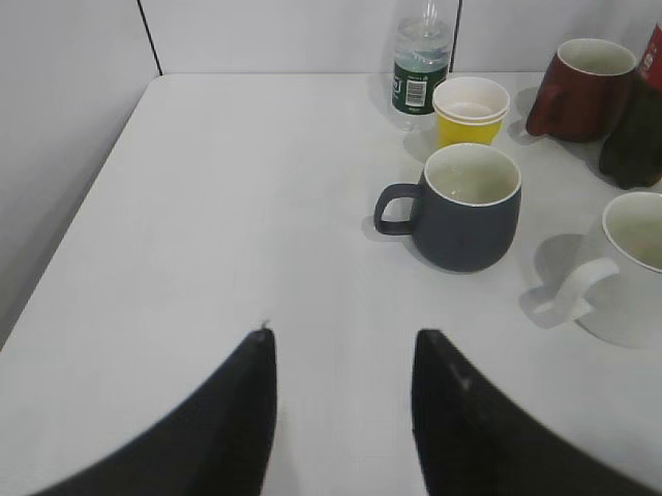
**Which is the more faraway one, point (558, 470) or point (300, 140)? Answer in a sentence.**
I'd go with point (300, 140).

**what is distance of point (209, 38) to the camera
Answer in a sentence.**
It's about 66.4 centimetres away.

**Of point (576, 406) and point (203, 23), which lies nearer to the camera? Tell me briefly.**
Point (576, 406), I think.

